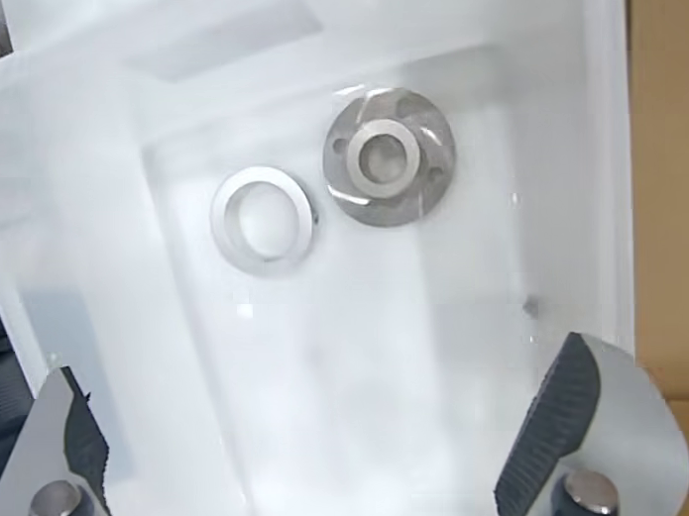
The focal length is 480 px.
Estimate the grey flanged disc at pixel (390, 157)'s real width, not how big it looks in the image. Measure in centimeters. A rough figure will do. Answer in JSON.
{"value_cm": 6}
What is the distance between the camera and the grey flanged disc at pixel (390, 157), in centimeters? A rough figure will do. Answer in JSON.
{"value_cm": 21}
